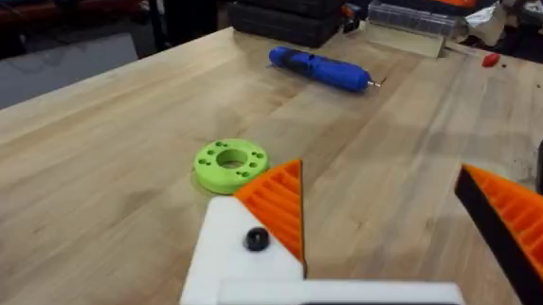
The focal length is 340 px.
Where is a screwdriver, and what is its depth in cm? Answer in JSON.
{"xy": [337, 74], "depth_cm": 61.2}
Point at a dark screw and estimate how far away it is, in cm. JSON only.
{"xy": [258, 236], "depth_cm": 12.9}
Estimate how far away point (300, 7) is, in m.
0.752
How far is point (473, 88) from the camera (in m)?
0.683
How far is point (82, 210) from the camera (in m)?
0.367
